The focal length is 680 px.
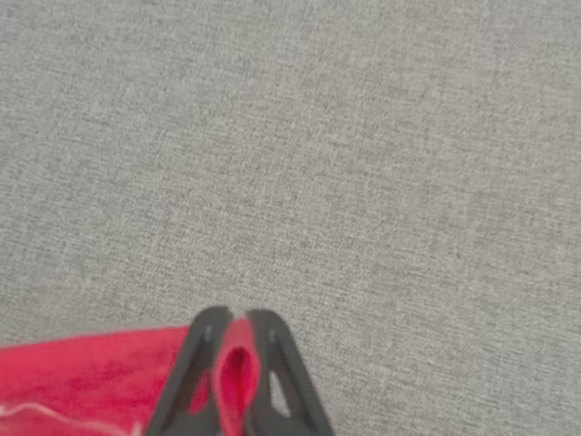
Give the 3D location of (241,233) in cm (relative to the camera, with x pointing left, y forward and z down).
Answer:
(1.7, 23.8, 0.6)

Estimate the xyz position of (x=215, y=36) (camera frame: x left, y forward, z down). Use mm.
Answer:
(30, 274, -73)

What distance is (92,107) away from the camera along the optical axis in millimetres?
258

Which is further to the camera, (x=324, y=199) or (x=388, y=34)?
(x=388, y=34)

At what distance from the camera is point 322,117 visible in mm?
258

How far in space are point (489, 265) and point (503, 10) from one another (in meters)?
0.110

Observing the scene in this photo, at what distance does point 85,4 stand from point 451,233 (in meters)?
0.174

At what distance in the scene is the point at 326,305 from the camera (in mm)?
229

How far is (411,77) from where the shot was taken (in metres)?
0.267

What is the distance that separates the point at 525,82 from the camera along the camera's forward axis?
0.267 metres

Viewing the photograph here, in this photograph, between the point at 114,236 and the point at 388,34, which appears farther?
the point at 388,34

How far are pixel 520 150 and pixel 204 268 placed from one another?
0.396 ft

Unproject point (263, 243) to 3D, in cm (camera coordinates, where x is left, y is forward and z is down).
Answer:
(0.9, 23.7, 0.9)

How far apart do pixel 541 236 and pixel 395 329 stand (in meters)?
0.061

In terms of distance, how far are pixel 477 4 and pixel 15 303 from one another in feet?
0.698

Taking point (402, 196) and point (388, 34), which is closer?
point (402, 196)

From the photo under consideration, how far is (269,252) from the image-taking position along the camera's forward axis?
0.772 feet

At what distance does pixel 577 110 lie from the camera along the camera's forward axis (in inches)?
10.30

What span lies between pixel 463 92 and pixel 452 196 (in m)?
0.044

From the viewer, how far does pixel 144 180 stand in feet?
0.805

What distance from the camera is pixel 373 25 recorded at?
0.278 metres
